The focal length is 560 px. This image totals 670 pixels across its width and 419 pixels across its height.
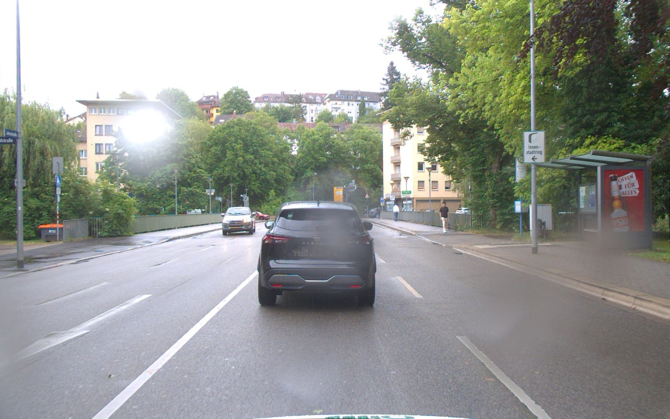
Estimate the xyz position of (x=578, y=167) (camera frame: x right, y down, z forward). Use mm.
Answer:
(8770, -1373, 20765)

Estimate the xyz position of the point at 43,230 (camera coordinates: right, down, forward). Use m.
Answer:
(-15.07, 1.20, 28.53)

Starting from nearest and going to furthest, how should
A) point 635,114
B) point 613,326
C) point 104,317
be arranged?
point 613,326 < point 104,317 < point 635,114

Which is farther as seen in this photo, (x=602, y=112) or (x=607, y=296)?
(x=602, y=112)

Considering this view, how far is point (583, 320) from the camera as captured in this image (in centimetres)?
780

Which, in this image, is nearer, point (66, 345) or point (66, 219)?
point (66, 345)

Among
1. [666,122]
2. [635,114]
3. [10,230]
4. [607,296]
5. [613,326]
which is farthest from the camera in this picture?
[10,230]

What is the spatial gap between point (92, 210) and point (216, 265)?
1665 cm

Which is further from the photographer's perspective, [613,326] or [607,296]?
[607,296]

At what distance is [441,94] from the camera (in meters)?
30.0

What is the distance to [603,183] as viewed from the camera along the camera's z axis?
16.3 meters

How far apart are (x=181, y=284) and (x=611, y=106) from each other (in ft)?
57.3

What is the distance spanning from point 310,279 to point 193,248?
52.5 ft

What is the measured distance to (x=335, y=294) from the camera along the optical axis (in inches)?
314

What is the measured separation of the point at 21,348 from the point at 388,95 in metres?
31.8

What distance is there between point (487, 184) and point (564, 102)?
6.64m

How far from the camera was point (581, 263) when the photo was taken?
44.2 ft

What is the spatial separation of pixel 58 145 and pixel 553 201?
24.8m

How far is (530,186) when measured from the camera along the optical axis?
2329 centimetres

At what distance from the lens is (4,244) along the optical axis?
87.7 ft

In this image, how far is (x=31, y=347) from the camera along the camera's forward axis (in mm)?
6488

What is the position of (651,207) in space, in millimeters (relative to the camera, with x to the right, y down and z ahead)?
(10333, 56, 18720)

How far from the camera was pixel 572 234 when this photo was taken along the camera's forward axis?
72.5 feet
